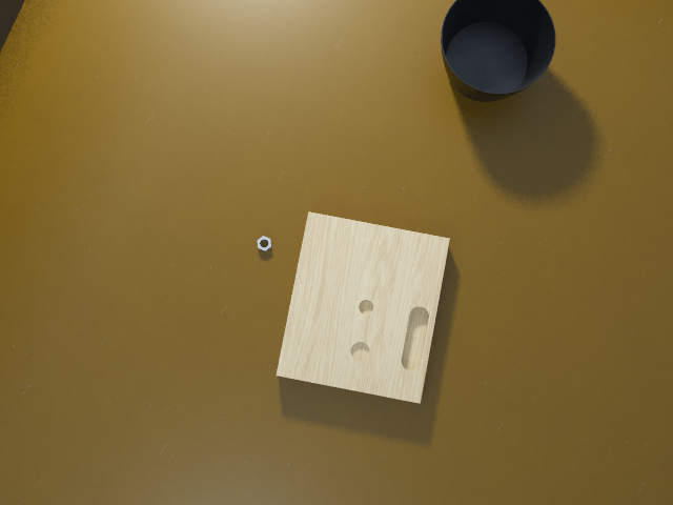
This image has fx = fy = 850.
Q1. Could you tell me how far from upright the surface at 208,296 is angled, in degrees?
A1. 90

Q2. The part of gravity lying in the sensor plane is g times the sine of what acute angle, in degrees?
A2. 6

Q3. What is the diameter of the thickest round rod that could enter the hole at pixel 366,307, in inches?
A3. 0.7

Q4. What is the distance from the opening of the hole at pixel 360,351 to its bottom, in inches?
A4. 0.2

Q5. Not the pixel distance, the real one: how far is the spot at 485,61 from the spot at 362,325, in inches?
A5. 14.1

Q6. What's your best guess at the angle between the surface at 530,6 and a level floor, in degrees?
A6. 82

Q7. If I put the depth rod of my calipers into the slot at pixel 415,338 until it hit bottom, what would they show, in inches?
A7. 0.5

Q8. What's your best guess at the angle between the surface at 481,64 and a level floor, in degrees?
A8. 0

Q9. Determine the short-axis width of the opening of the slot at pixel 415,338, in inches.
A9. 0.9

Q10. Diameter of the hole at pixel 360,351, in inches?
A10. 0.9

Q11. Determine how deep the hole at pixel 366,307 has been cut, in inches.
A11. 0.3

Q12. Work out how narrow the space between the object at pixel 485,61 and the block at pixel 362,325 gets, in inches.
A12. 6.6

